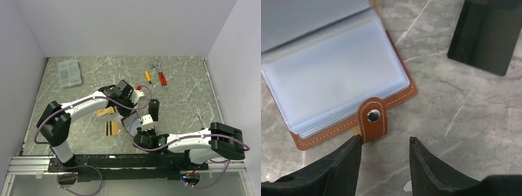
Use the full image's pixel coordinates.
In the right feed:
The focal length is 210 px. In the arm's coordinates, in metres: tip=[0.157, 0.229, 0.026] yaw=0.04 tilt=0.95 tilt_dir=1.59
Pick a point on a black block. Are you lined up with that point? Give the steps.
Black block: pixel (491, 30)
Where the gripper would land, going straight down: (385, 140)
Offset right in the picture ≈ 0.091 m
Offset up in the picture ≈ 0.092 m
Picture right, in the arm's axes = (cos(yaw), sin(yaw)) = (cos(0.04), sin(0.04)) = (0.999, 0.040)
Picture up, in the arm's axes = (-sin(yaw), cos(yaw)) = (-0.040, 0.999)
Move = offset right × picture right + offset up × picture up = 0.091 × (0.999, 0.040) + 0.092 × (-0.040, 0.999) = (0.087, 0.096) m
Target = tip + move = (0.157, 0.229) + (0.087, 0.096) = (0.244, 0.325) m
Length of the move = √(0.087² + 0.096²) = 0.130 m
Lined up (within 0.02 m)? 0.130 ≥ 0.02, so no
